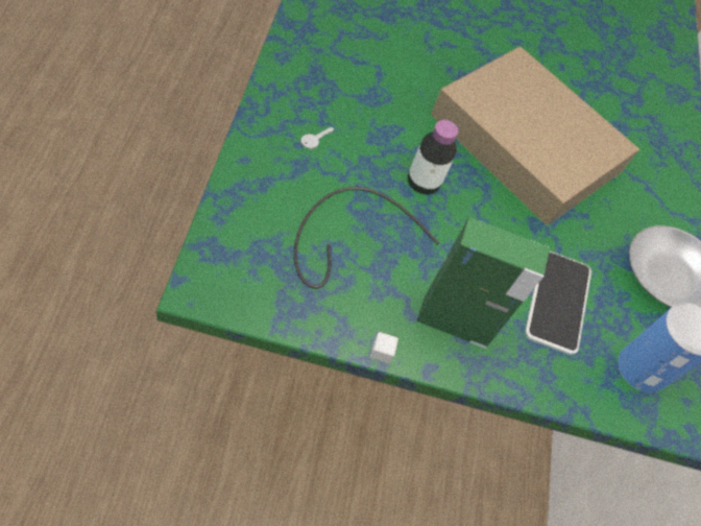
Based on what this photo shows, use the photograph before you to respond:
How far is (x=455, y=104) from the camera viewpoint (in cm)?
107.8

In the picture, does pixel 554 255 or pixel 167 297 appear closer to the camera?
pixel 167 297

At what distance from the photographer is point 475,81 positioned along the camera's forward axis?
43.48 inches

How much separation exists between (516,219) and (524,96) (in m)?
0.194

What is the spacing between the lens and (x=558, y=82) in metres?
1.137

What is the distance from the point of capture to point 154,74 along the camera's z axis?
232.9 cm

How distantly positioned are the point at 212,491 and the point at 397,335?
3.172ft

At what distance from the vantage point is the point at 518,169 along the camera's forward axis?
1044mm

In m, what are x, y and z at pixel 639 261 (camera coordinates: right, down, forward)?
(0.402, -0.002, 1.047)

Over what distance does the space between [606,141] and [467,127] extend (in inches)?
7.94

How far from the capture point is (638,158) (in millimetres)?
1163

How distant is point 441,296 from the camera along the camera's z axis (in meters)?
0.875

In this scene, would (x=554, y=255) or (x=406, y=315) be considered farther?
(x=554, y=255)

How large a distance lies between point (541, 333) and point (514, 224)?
0.566 feet

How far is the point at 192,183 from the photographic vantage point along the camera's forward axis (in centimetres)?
213.8

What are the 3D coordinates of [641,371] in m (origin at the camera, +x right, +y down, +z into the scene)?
(0.352, 0.131, 0.914)

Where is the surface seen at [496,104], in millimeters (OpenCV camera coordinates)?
(211, -230, 1087)

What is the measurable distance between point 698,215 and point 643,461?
560 millimetres

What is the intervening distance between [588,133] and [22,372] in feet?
4.565

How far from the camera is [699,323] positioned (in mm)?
863
